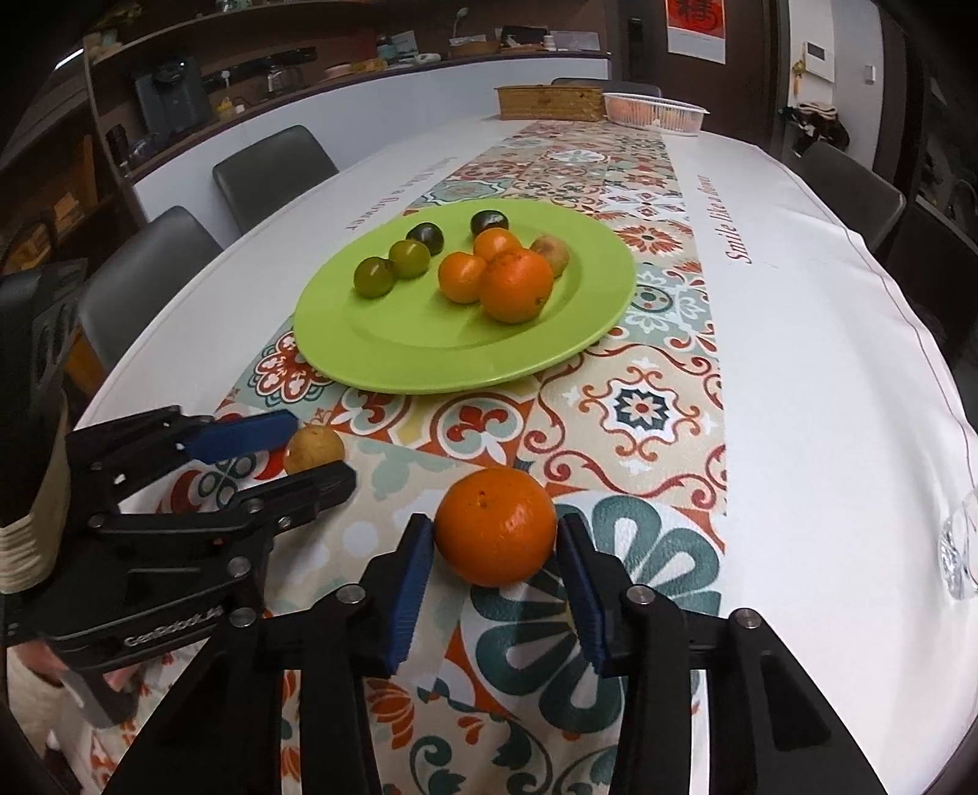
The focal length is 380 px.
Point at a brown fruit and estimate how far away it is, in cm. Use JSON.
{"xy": [314, 450], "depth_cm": 14.3}
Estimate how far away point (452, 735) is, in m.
0.094
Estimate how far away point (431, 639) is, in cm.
11.6
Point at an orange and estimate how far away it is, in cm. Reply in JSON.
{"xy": [496, 526], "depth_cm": 10.6}
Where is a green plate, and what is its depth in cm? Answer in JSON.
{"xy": [427, 361], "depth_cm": 17.7}
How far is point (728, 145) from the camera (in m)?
0.582
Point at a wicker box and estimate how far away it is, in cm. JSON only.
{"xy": [551, 101], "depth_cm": 66.3}
